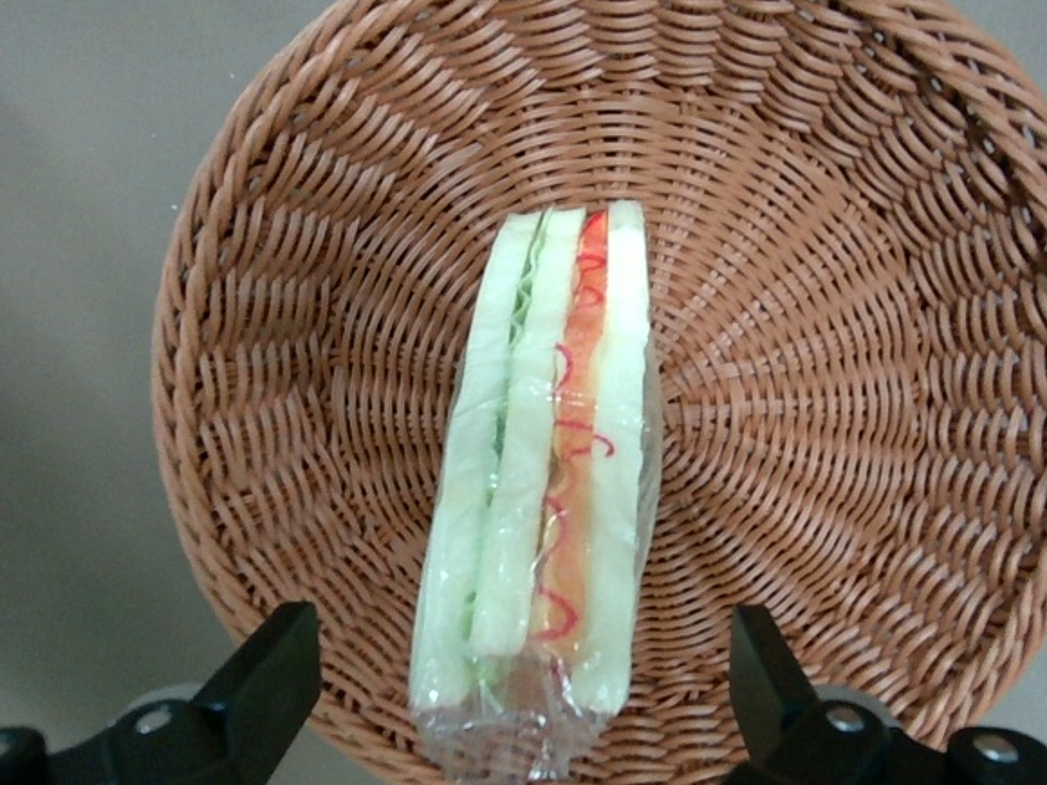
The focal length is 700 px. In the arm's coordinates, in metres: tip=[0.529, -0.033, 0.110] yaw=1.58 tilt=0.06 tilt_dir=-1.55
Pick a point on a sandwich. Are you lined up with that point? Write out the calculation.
Sandwich: at (544, 471)
Spot straight below the gripper: (530, 614)
Gap right in the picture: about 0.003 m
Gap up in the picture: about 0.033 m
Picture right, in the arm's axes = (cos(yaw), sin(yaw)) = (cos(1.58), sin(1.58)) = (-0.009, 1.000)
Picture up, in the arm's axes = (-sin(yaw), cos(yaw)) = (-1.000, -0.009)
Move = gap right * picture right + gap up * picture up = 0.003 * (-0.009, 1.000) + 0.033 * (-1.000, -0.009) = (-0.033, 0.003) m
Goal = tip + move = (0.529, -0.033) + (-0.033, 0.003) = (0.496, -0.030) m
Distance to move = sqrt((-0.033)^2 + 0.003^2) = 0.033 m
Lined up (within 0.02 m)? 0.033 >= 0.02, so no
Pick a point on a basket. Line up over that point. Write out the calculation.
Basket: at (867, 399)
Spot straight below the gripper: (530, 614)
Gap right in the picture: about 0.106 m
Gap up in the picture: about 0.034 m
Picture right, in the arm's axes = (cos(yaw), sin(yaw)) = (cos(1.58), sin(1.58)) = (-0.009, 1.000)
Picture up, in the arm's axes = (-sin(yaw), cos(yaw)) = (-1.000, -0.009)
Move = gap right * picture right + gap up * picture up = 0.106 * (-0.009, 1.000) + 0.034 * (-1.000, -0.009) = (-0.035, 0.106) m
Goal = tip + move = (0.529, -0.033) + (-0.035, 0.106) = (0.494, 0.073) m
Distance to move = sqrt((-0.035)^2 + 0.106^2) = 0.112 m
Already lined up (within 0.02 m)? 0.112 >= 0.02, so no
